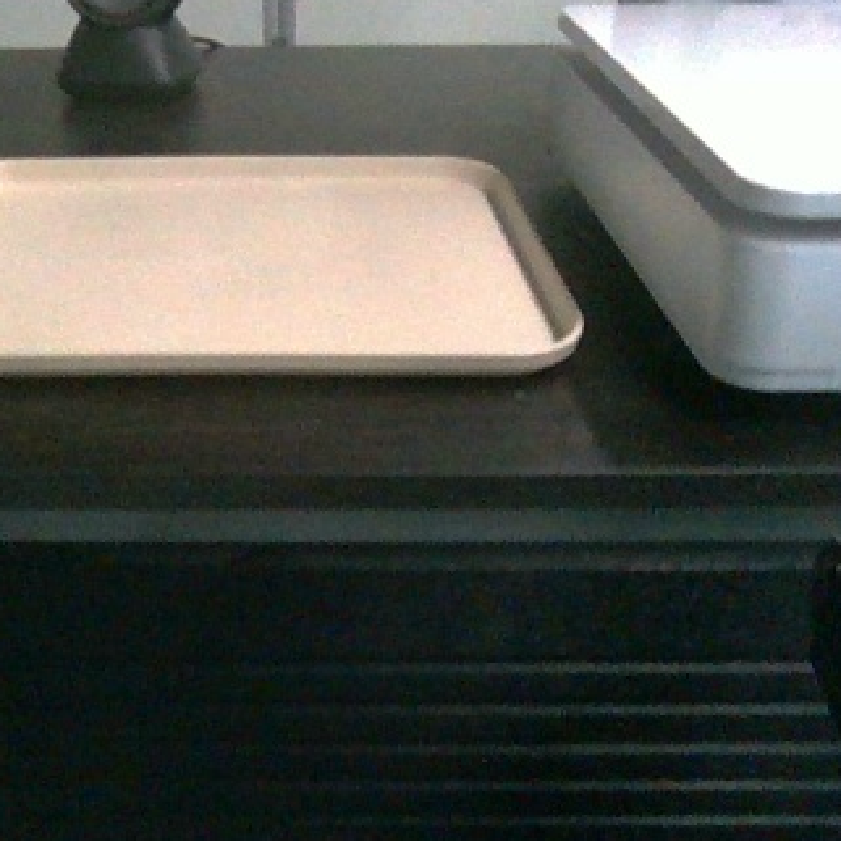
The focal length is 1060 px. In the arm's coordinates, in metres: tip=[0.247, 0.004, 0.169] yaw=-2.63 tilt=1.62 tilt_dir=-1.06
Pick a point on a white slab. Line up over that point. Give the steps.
White slab: pixel (32, 265)
Spot straight below the gripper: below the image
Error right in the image ≈ -0.121 m
Error up in the image ≈ 0.382 m
Image right, in the arm's axes = (cos(yaw), sin(yaw)) = (cos(-2.63), sin(-2.63)) = (-0.872, -0.490)
Image up, in the arm's axes = (-sin(yaw), cos(yaw)) = (0.490, -0.872)
Move = error right * image right + error up * image up = -0.121 * (-0.872, -0.490) + 0.382 * (0.490, -0.872) = (0.293, -0.274) m
New position = tip + move = (0.247, 0.004) + (0.293, -0.274) = (0.540, -0.270) m
Distance to move = sqrt(0.293^2 + (-0.274)^2) = 0.401 m
Lined up before moving (within 0.02 m)? 0.401 >= 0.02, so no
